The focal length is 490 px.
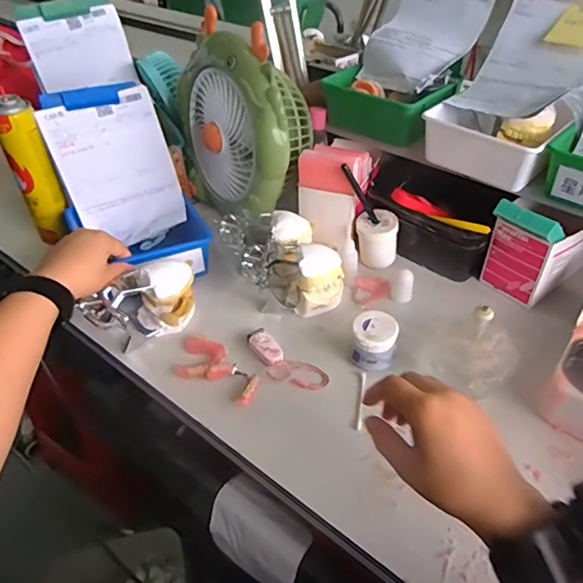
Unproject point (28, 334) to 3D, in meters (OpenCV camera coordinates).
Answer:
(-0.237, 0.039, 0.469)

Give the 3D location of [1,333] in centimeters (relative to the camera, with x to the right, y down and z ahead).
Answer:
(-25.3, 3.6, 45.6)

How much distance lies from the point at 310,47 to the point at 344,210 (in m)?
0.484

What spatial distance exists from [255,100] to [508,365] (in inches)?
17.17

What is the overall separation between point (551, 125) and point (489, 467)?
0.462 meters

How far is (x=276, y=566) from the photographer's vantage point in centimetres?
49.9

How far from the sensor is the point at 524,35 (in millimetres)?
611

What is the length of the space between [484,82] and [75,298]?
1.859 ft

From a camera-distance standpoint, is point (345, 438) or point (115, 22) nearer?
point (345, 438)

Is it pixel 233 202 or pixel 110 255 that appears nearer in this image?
pixel 110 255

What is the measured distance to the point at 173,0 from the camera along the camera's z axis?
144.9 cm

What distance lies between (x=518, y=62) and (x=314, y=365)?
1.523 ft

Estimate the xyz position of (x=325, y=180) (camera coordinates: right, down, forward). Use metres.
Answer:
(0.047, -0.147, 0.646)

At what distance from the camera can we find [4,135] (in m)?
0.652

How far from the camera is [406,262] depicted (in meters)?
0.713

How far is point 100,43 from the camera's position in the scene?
823mm

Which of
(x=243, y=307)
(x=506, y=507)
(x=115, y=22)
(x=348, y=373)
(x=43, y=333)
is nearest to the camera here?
(x=506, y=507)

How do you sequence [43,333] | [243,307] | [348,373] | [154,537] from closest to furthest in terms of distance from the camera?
[43,333] < [348,373] < [243,307] < [154,537]

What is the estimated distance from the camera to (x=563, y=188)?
54.1 centimetres

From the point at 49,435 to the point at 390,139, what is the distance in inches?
43.08

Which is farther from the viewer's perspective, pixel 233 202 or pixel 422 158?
pixel 233 202

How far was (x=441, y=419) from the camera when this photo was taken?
12.64 inches

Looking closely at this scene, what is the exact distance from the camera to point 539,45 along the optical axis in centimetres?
59.6
